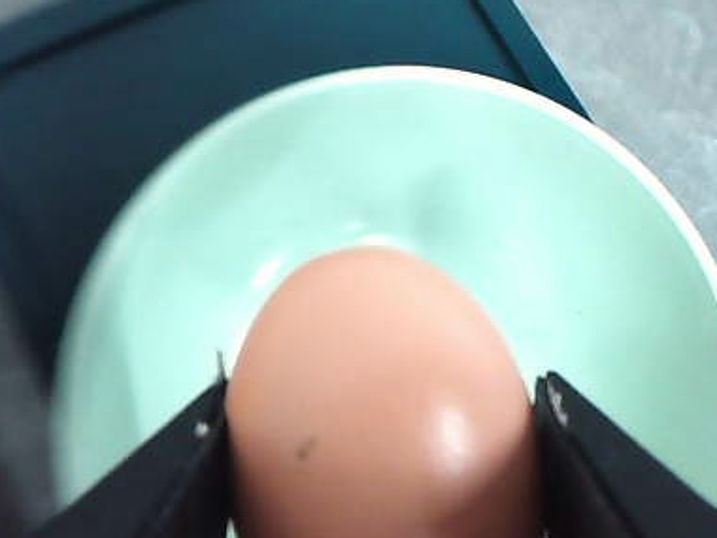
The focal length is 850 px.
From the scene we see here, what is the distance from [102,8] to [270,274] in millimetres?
95

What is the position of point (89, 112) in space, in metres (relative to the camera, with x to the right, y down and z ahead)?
(-0.075, -0.044, 0.239)

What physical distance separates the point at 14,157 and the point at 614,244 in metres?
0.158

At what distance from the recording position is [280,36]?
250 millimetres

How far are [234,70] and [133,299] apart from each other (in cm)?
9.3

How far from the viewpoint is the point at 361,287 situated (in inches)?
4.62

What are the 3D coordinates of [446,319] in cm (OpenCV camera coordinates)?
(1.2, 0.7, 11.7)

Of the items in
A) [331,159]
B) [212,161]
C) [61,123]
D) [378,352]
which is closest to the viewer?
[378,352]

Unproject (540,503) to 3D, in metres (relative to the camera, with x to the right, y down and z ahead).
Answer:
(0.024, 0.031, 0.117)

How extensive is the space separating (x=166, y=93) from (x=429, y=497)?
6.66 inches

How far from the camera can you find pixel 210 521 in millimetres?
113

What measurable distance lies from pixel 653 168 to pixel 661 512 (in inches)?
7.32

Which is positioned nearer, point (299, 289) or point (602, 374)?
point (299, 289)

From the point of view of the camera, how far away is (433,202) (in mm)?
219

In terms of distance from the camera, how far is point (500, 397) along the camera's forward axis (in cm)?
11.4

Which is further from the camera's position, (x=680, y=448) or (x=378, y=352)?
(x=680, y=448)

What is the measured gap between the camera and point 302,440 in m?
0.109

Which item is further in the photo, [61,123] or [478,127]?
[61,123]

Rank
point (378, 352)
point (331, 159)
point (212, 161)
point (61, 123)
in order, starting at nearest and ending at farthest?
point (378, 352) → point (212, 161) → point (331, 159) → point (61, 123)

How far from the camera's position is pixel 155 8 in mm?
248

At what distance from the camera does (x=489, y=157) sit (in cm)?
20.4

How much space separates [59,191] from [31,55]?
4.1 cm

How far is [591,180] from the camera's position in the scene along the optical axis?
19.6cm
